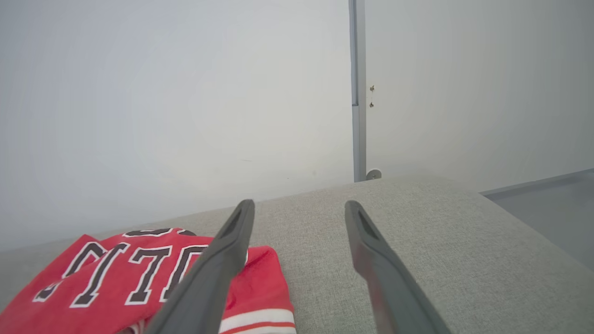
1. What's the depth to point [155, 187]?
It's 0.492m away.
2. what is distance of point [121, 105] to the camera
It's 0.417m away.
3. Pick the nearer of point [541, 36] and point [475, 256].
It's point [475, 256].
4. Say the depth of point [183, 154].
Looks like 0.474m.
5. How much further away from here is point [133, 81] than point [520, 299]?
Estimated 0.215m.
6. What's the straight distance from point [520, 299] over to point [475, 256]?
Estimated: 0.050m.
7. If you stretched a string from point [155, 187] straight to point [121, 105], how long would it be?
About 0.175m.
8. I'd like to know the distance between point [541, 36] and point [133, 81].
Straight line: 0.958m.
